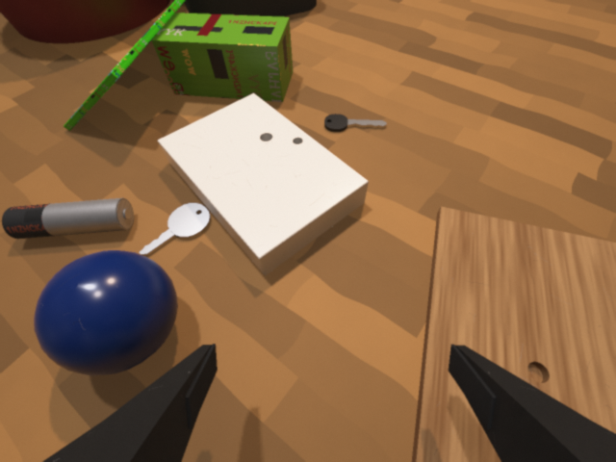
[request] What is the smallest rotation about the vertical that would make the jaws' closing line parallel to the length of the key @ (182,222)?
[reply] 66°
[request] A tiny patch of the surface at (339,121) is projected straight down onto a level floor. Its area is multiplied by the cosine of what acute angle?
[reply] 0°
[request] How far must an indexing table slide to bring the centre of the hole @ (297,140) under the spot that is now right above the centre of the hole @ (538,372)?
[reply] 0.188 meters
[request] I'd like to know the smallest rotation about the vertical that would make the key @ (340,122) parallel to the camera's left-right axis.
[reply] 5°
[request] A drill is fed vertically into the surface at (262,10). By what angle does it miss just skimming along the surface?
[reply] 0°
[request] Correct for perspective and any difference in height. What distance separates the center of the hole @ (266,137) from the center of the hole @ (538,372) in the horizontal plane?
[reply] 0.206 meters
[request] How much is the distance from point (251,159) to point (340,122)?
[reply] 0.090 meters
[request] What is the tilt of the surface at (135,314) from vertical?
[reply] 37°
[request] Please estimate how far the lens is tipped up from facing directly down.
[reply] 34°
